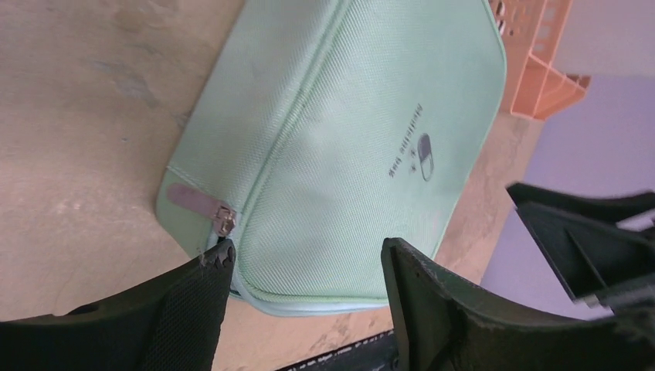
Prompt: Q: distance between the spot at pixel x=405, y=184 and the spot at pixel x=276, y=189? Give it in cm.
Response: Just about 11.0 centimeters.

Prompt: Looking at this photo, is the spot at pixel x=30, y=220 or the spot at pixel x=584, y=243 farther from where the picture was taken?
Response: The spot at pixel x=584, y=243, I'd say.

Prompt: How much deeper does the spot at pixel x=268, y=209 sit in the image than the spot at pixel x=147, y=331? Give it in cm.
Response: That's about 9.6 centimeters.

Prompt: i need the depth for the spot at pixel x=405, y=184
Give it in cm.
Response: Approximately 24.4 centimeters.

